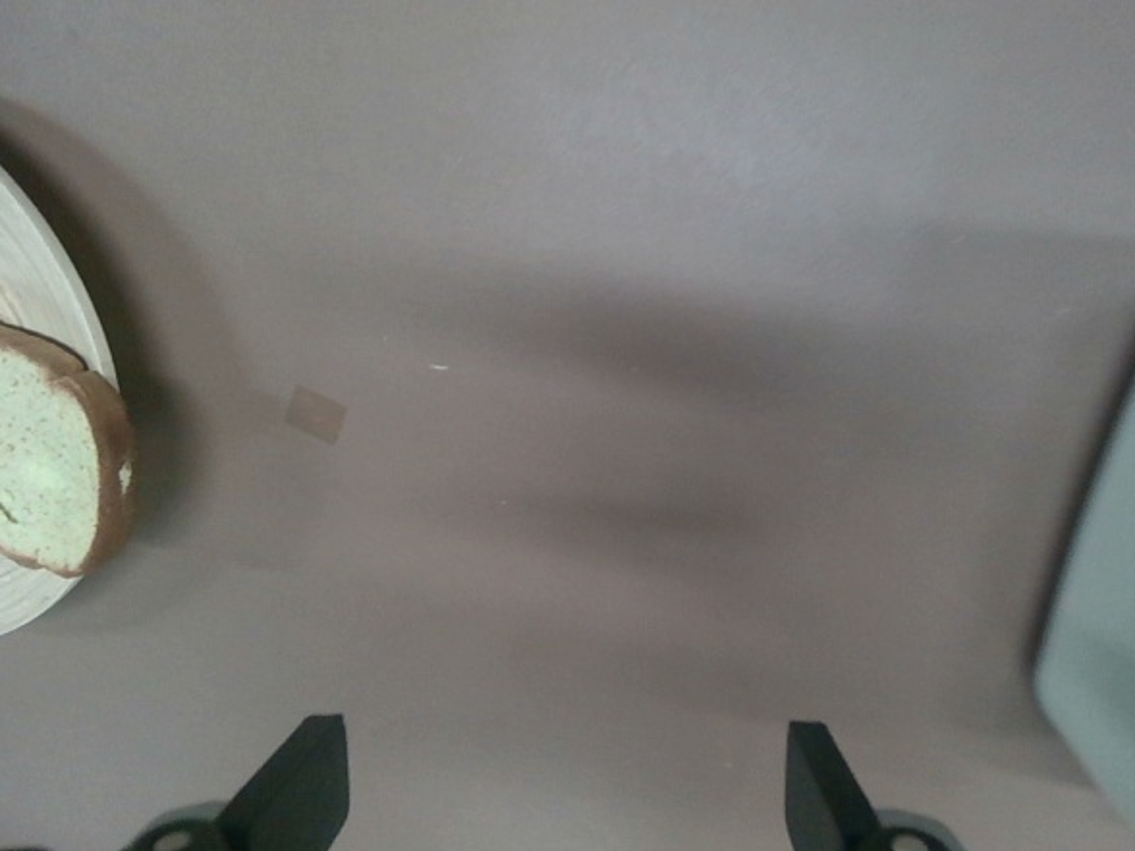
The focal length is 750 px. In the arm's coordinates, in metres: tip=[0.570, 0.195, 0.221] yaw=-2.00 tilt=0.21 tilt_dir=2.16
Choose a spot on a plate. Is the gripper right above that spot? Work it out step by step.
Plate: pixel (45, 300)
Going straight down, the gripper lands at: (645, 455)
Error right in the picture ≈ -0.284 m
Error up in the picture ≈ 0.082 m
Picture right, in the arm's axes = (cos(yaw), sin(yaw)) = (cos(-2.00), sin(-2.00)) = (-0.416, -0.909)
Picture up, in the arm's axes = (-sin(yaw), cos(yaw)) = (0.909, -0.416)
Move = error right × picture right + error up × picture up = -0.284 × (-0.416, -0.909) + 0.082 × (0.909, -0.416) = (0.193, 0.224) m
Target = tip + move = (0.570, 0.195) + (0.193, 0.224) = (0.763, 0.419) m
Distance to move = √(0.193² + 0.224²) = 0.296 m
Lined up (within 0.02 m)? 0.296 ≥ 0.02, so no
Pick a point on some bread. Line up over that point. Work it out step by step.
Bread: pixel (66, 433)
Going straight down, the gripper lands at: (645, 455)
Error right in the picture ≈ -0.260 m
Error up in the picture ≈ 0.025 m
Picture right, in the arm's axes = (cos(yaw), sin(yaw)) = (cos(-2.00), sin(-2.00)) = (-0.416, -0.909)
Picture up, in the arm's axes = (-sin(yaw), cos(yaw)) = (0.909, -0.416)
Move = error right × picture right + error up × picture up = -0.260 × (-0.416, -0.909) + 0.025 × (0.909, -0.416) = (0.131, 0.226) m
Target = tip + move = (0.570, 0.195) + (0.131, 0.226) = (0.701, 0.421) m
Distance to move = √(0.131² + 0.226²) = 0.261 m
Lined up before the move (within 0.02 m)? 0.261 ≥ 0.02, so no
